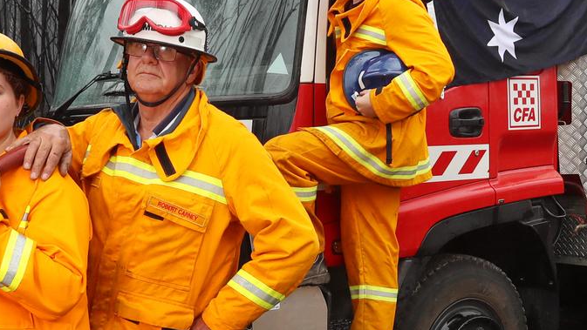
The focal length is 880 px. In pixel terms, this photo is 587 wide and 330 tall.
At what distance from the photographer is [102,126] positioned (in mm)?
2624

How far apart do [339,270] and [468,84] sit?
3.49ft

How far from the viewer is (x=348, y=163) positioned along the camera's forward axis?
3.38 m

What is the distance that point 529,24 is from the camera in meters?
4.31

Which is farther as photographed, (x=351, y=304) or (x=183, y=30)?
(x=351, y=304)

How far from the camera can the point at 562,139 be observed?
4549mm

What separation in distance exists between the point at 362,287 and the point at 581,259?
1.79 meters

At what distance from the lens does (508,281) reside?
4331 mm

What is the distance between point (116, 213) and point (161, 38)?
0.50 metres

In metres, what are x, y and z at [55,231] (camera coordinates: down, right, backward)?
(0.16, -0.59, -2.17)

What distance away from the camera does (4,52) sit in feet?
7.40

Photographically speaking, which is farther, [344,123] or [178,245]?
[344,123]

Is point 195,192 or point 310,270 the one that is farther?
point 310,270

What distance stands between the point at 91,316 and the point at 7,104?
24.9 inches

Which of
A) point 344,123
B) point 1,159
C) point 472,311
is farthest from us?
point 472,311

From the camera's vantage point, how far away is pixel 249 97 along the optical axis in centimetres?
354

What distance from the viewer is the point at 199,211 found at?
240 centimetres

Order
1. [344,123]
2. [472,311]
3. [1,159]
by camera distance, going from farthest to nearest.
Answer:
1. [472,311]
2. [344,123]
3. [1,159]

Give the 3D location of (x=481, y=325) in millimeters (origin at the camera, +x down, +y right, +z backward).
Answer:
(757, 883, -4149)

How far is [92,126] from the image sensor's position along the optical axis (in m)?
2.68

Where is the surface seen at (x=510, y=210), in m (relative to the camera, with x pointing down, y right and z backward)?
(0.22, 1.02, -4.18)

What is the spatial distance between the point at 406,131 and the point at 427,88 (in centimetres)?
21

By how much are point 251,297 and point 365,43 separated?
4.59 ft
